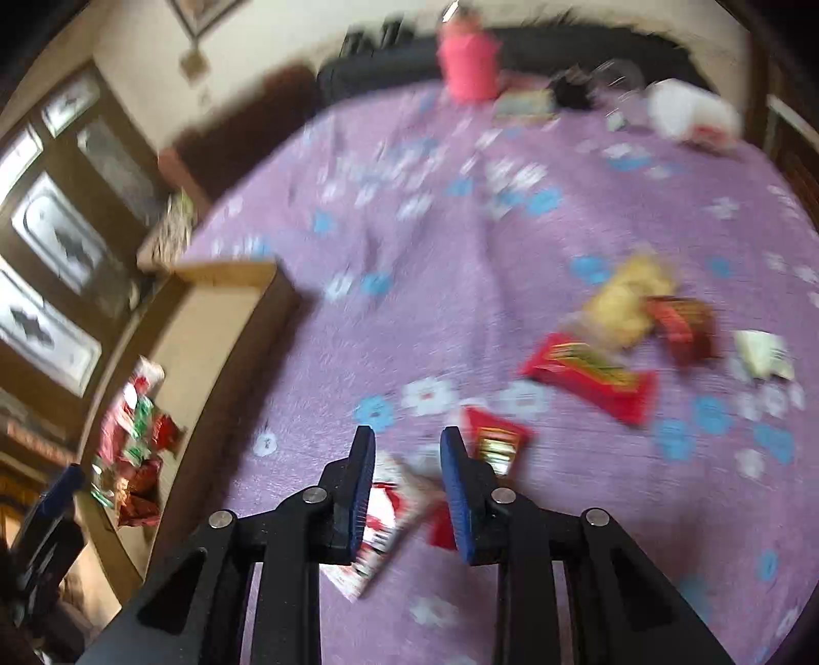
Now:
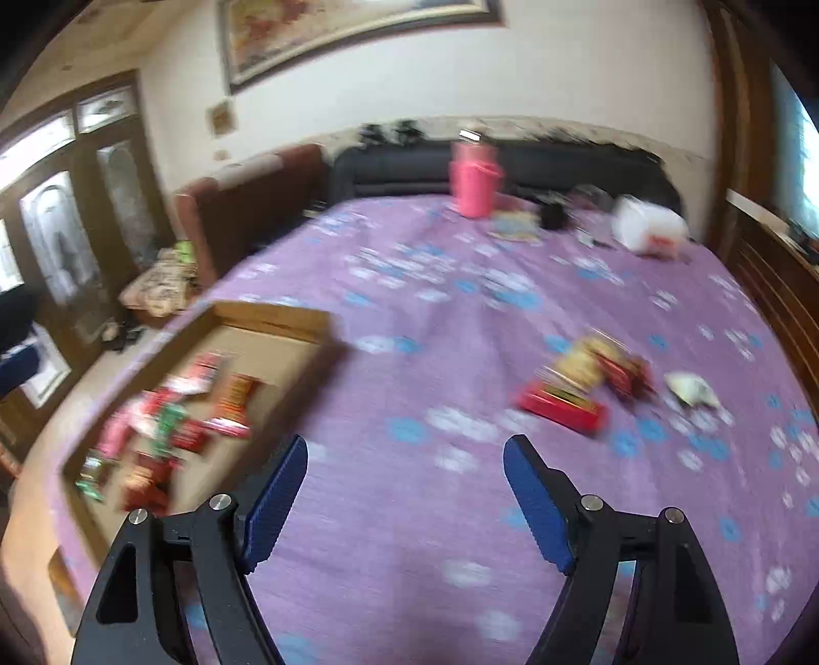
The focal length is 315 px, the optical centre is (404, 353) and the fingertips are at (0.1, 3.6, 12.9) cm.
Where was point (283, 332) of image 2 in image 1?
[240, 287]
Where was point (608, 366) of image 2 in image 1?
[659, 310]
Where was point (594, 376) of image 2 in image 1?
[638, 328]
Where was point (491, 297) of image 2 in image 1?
[491, 201]
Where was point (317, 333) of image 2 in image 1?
[263, 287]
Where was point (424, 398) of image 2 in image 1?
[400, 365]
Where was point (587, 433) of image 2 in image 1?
[623, 421]
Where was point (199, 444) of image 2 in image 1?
[172, 441]
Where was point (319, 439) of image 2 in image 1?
[271, 428]
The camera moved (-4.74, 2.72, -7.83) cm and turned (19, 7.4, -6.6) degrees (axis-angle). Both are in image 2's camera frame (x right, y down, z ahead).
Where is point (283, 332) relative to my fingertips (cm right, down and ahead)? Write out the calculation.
In image 1: (240, 287)
Lens distortion: too large to triangulate
Depth by eye ≈ 32.0 cm
Right of the camera ≈ -13.0 cm
Down from the camera ≈ -2.2 cm
Offset = (right, down, depth) − fingertips = (-13.0, -2.2, 32.0) − (0.1, 3.6, 12.9) = (-13.1, -5.8, 19.1) cm
Is that point where the fingertips would close? no
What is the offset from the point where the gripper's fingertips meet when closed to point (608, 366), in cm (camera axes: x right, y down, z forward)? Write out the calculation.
In image 1: (659, 310)
Lens distortion: large, but it mostly cancels out here
Corrected for the turn = (659, 310) rotated by (-19, -7.4, 6.6) degrees = (600, 440)
Shift in y = 440 − 366 = 74 px
Pixels from centre = 440 − 353 = 87 px
Depth = (focal length × move down − pixels from centre × move ahead) ÷ shift = (315 × 2.72 − 87 × (-7.83)) ÷ 74 = (856.8 − (-681.21)) ÷ 74 = 1538.01 ÷ 74 = 20.8 cm
Right of the camera ≈ 15.9 cm
Down from the camera ≈ 1.0 cm
Offset = (right, down, depth) − fingertips = (15.9, 1.0, 20.8) − (0.1, 3.6, 12.9) = (15.8, -2.6, 7.9) cm
Is that point where the fingertips would close? no
